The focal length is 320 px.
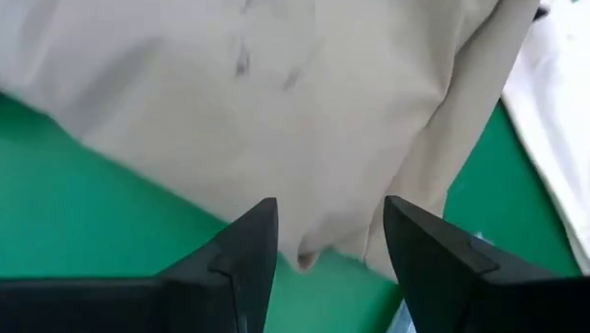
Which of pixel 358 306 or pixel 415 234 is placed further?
pixel 358 306

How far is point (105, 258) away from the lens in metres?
0.192

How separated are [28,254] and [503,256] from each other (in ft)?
0.778

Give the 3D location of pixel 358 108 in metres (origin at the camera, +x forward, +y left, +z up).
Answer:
(0.183, -0.037, 0.034)

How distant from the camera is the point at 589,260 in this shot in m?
0.233

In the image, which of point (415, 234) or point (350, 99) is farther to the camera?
point (350, 99)

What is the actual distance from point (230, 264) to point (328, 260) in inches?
6.27

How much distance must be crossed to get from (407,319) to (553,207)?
0.154 meters

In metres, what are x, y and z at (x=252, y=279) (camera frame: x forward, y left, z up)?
(0.078, 0.010, -0.028)

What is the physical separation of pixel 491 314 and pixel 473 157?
0.214m

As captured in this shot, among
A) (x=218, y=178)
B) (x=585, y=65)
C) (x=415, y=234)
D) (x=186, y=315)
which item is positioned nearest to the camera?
(x=186, y=315)

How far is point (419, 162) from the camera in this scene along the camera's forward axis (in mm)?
203

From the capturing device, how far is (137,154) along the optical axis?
0.555 ft

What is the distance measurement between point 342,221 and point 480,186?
5.01 inches

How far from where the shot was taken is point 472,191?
0.235m

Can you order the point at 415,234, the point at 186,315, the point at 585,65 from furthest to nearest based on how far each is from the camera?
the point at 585,65, the point at 415,234, the point at 186,315

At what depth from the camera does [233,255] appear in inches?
2.63

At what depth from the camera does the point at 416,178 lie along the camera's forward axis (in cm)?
20.2

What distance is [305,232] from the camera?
17.7 centimetres

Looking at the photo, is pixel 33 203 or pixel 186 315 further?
pixel 33 203

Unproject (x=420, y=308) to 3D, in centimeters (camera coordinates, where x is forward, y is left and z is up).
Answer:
(7.9, -3.2, -3.6)

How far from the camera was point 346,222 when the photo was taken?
183mm

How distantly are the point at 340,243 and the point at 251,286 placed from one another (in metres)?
0.120
